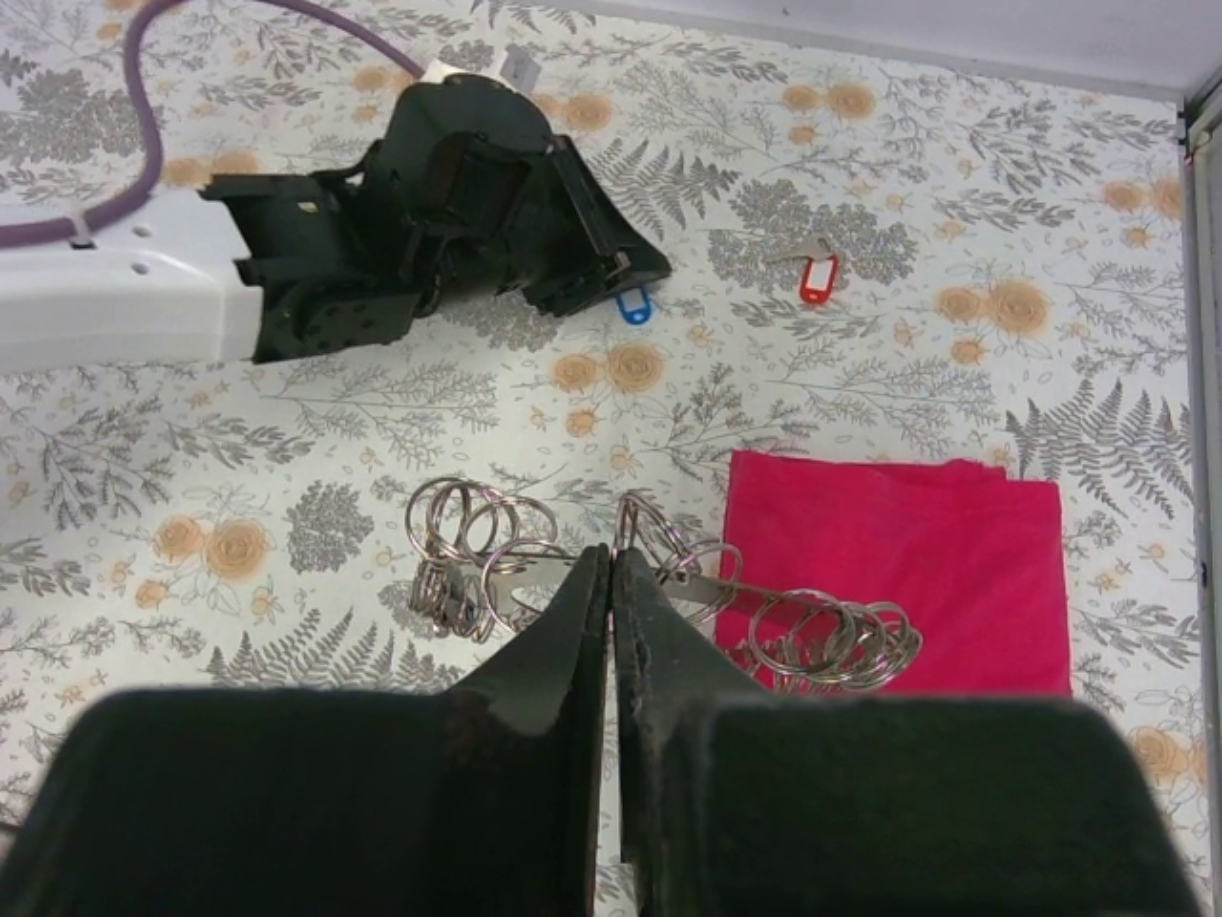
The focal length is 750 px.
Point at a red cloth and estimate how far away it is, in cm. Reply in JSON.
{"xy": [951, 543], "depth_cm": 45.5}
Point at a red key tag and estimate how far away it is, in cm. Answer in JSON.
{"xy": [821, 272], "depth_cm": 54.5}
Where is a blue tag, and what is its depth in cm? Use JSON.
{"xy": [634, 304], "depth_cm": 53.5}
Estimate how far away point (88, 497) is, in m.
0.50
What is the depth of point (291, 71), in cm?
63.2
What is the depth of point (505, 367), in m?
0.53
